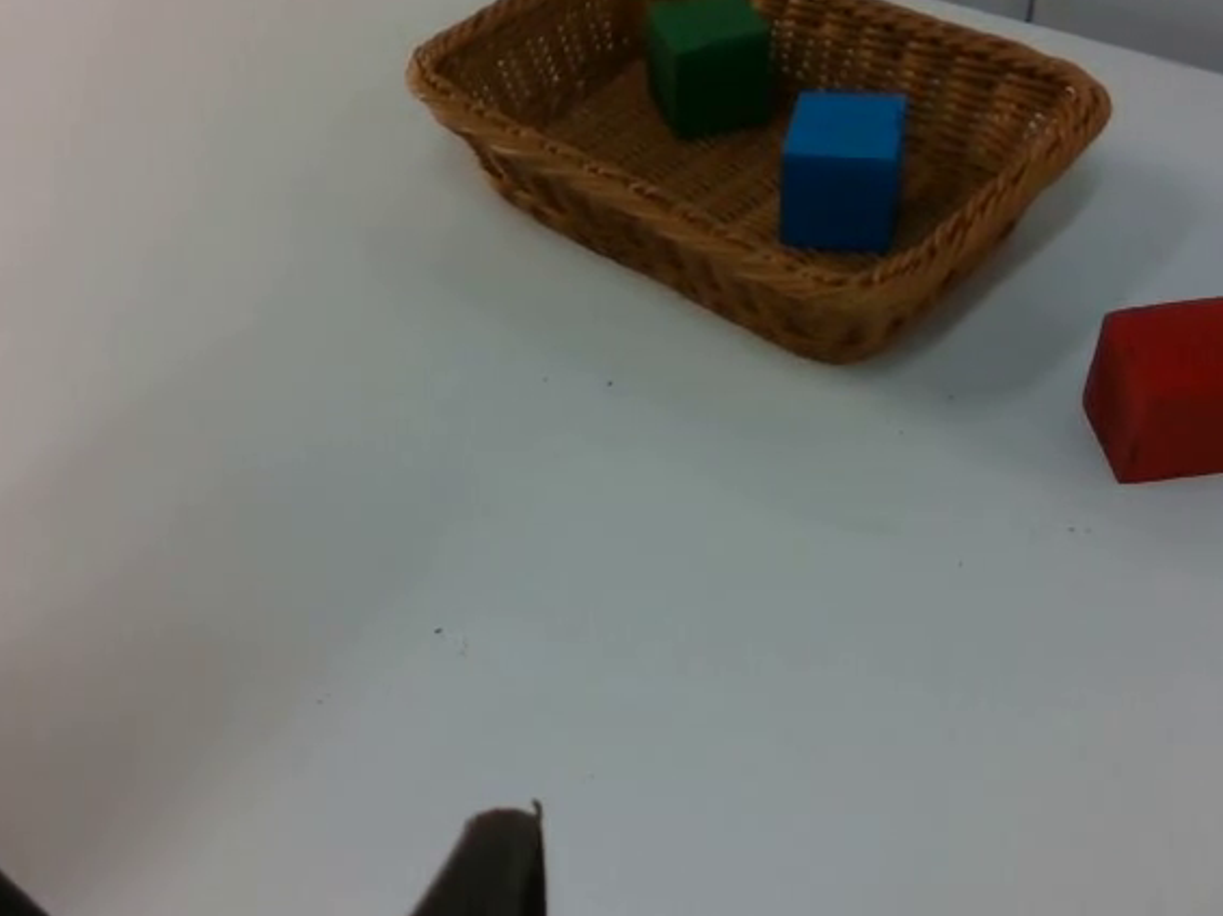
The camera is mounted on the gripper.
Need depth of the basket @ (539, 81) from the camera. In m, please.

Estimated at 0.692 m.

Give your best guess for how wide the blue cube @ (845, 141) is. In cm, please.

Roughly 5.0 cm.

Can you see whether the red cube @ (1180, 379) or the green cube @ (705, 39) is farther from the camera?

The farther one is the green cube.

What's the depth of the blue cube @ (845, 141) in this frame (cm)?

57.7 cm.

